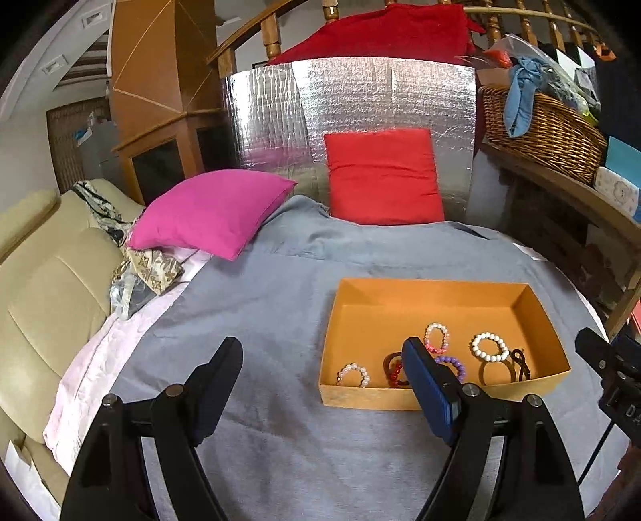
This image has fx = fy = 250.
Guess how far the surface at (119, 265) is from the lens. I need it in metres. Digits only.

0.561

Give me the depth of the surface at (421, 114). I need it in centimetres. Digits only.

73.6

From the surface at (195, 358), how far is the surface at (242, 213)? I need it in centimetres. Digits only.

31.6

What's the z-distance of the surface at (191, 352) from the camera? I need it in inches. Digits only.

14.8

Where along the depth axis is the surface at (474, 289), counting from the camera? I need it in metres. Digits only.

0.367

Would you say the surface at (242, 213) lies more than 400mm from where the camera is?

Yep

